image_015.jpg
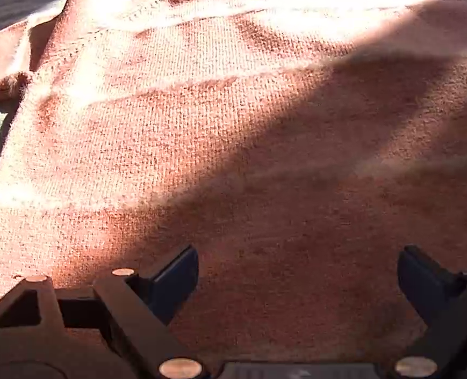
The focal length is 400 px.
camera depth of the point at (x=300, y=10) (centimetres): 29.9
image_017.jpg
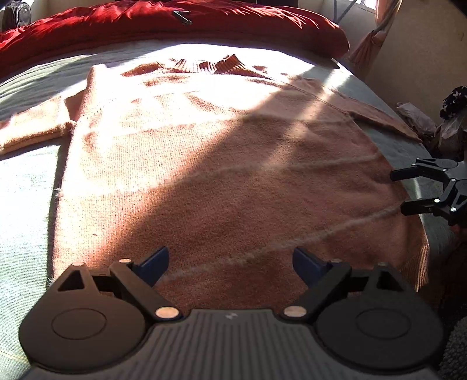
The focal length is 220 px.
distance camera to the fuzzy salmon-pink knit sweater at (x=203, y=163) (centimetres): 22.2
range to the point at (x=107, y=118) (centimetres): 23.5
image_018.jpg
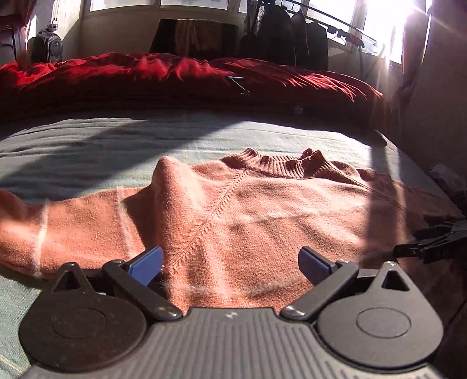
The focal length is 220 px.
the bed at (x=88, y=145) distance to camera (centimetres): 35.8
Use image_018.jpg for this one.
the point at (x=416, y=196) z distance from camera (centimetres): 39.3
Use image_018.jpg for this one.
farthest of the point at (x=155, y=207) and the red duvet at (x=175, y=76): red duvet at (x=175, y=76)
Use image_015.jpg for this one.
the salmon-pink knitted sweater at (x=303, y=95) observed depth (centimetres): 23.3
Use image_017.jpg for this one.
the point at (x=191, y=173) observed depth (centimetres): 21.3
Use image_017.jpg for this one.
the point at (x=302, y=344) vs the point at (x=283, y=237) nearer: point at (x=302, y=344)
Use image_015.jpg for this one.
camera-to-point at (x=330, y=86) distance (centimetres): 23.4
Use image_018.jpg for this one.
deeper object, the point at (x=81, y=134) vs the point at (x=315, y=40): point at (x=315, y=40)
